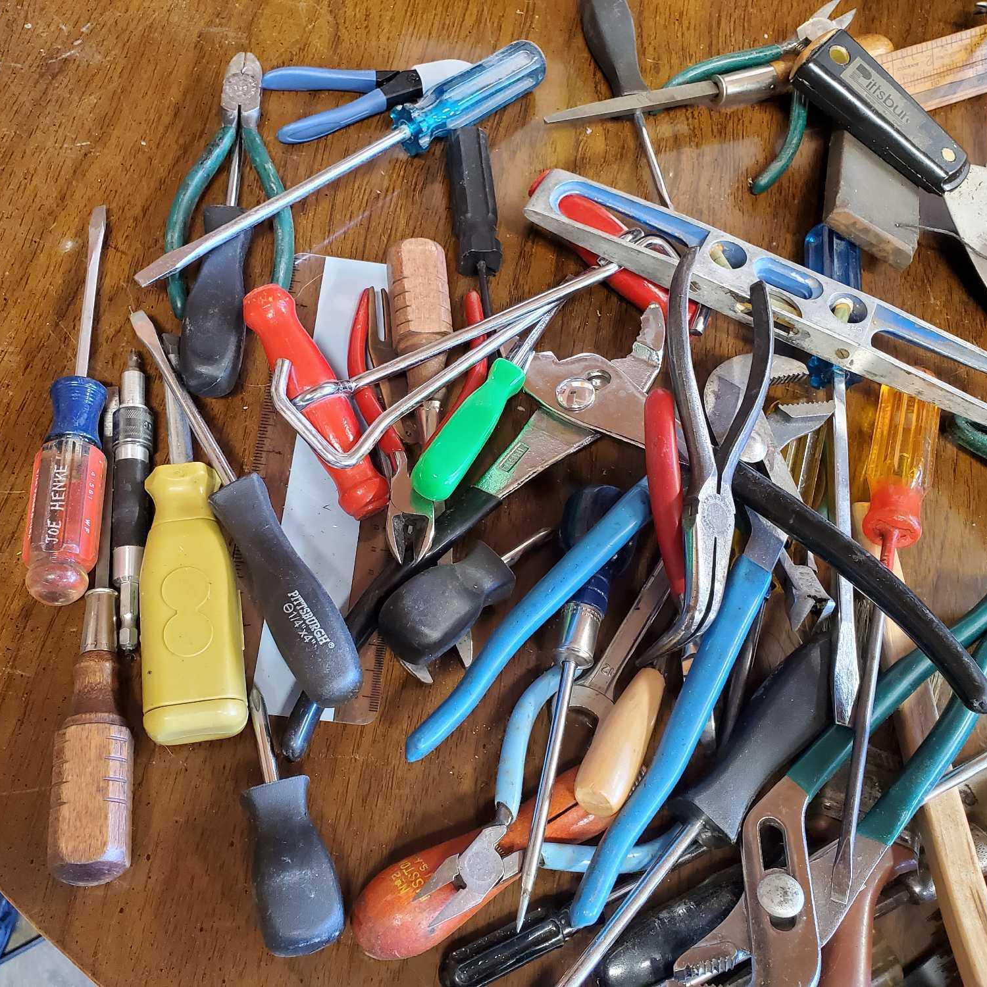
**Question:** For a two-finger grasp, how wide is the orange handled screwdriver located at <69, 466>? Use centimeters.
**Answer:** 2.7 centimetres

**Question:** The blue handled screwdriver located at <403, 131> — depth? Use centimeters.
**Answer:** 52.6 centimetres

**Question:** Please tell me the depth of the metal ruler located at <278, 479> as seen from the camera. Use centimeters.
**Answer:** 47.6 centimetres

**Question:** How far back from the lens is the orange handled screwdriver located at <69, 466>? Use centimeters.
**Answer:** 44.7 centimetres

**Question:** What does the blue handled screwdriver located at <403, 131> measure lengthwise? Use centimeters.
**Answer:** 21.9 centimetres

**Question:** Real size comparison: the metal ruler located at <278, 479> versus the orange handled screwdriver located at <69, 466>. Which is bigger?
**Answer:** the metal ruler

